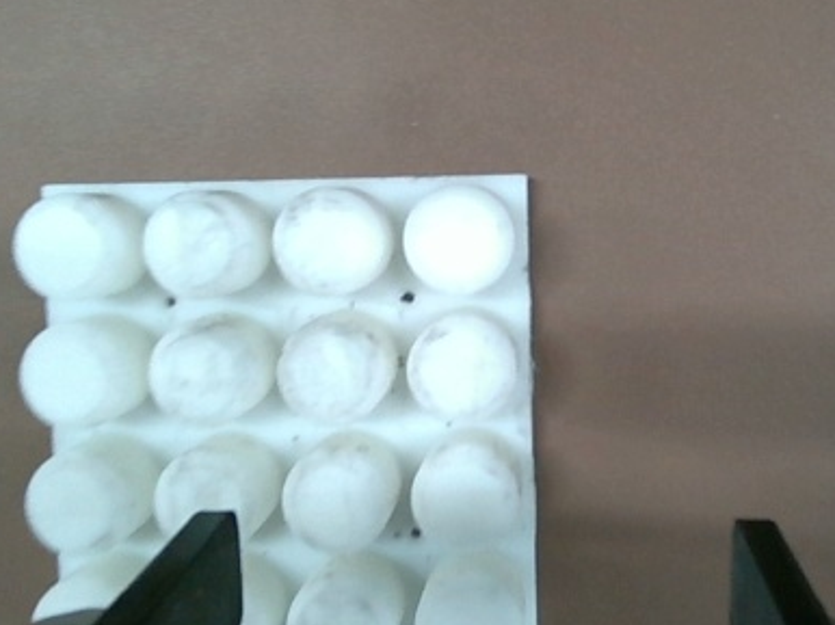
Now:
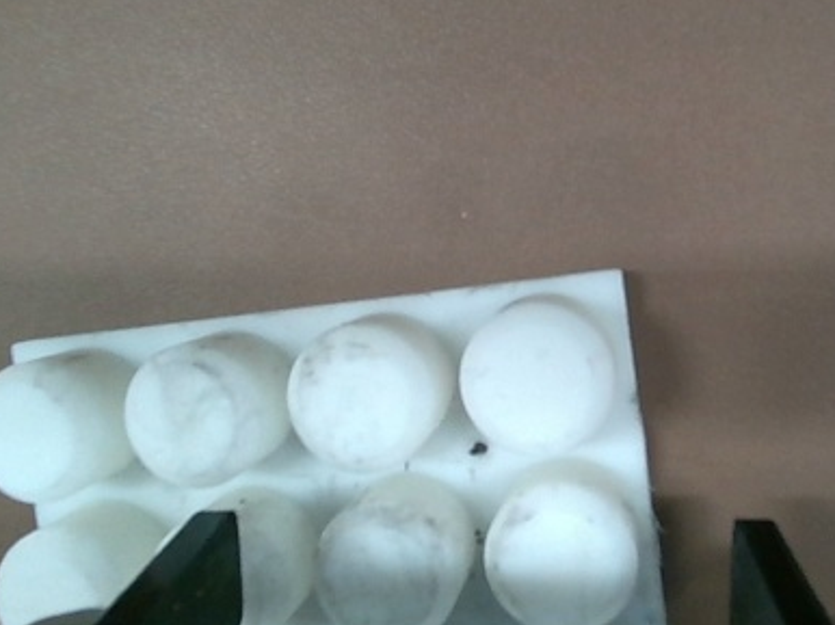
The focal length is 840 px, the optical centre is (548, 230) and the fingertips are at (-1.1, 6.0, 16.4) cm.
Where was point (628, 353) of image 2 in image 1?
[525, 236]
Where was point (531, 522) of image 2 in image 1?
[444, 337]
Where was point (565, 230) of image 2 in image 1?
[488, 143]
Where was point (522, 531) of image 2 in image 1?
[438, 343]
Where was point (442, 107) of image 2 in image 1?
[407, 42]
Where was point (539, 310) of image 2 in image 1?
[465, 190]
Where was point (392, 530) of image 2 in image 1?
[342, 338]
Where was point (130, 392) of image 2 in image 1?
[151, 220]
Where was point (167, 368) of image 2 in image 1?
[182, 204]
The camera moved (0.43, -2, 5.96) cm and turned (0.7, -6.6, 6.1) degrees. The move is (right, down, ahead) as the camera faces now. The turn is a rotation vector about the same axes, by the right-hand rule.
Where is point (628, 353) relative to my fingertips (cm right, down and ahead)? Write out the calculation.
Match in image 1: (525, 236)
Lens distortion: small
With the camera's turn undone = (525, 236) rotated by (-0.7, 6.6, -6.1) degrees = (623, 244)
Shift in y = 244 - 353 = -109 px
Pixels from centre = 244 - 230 = 14 px
Depth = (focal length * move down - pixels from centre * move ahead) / shift = (840 * (-2) - 14 * 5.96) / (-109) = (-1680 - 83.44) / (-109) = -1763.44 / (-109) = 16.2 cm
Right of the camera = (x - centre x) * depth / focal length = (628 - 548) * 16.2 / 840 = 1.5 cm
Down from the camera = (y - centre y) * depth / focal length = (353 - 230) * 16.2 / 840 = 2.4 cm
Offset = (right, down, depth) - fingertips = (1.5, 2.4, 16.2) - (-1.1, 6.0, 16.4) = (2.6, -3.6, -0.2) cm
Between the fingers? no
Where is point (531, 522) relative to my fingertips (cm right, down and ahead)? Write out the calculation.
Match in image 1: (444, 337)
Lens distortion: small
With the camera's turn undone = (444, 337) rotated by (-0.7, 6.6, -6.1) degrees = (553, 352)
Shift in y = 352 - 522 = -170 px
Pixels from centre = 352 - 230 = 122 px
Depth = (focal length * move down - pixels from centre * move ahead) / shift = (840 * (-2) - 122 * 5.96) / (-170) = (-1680 - 727.12) / (-170) = -2407.12 / (-170) = 14.2 cm
Right of the camera = (x - centre x) * depth / focal length = (531 - 548) * 14.2 / 840 = -0.3 cm
Down from the camera = (y - centre y) * depth / focal length = (522 - 230) * 14.2 / 840 = 4.9 cm
Offset = (right, down, depth) - fingertips = (-0.3, 4.9, 14.2) - (-1.1, 6.0, 16.4) = (0.8, -1.1, -2.2) cm
Between the fingers? maybe
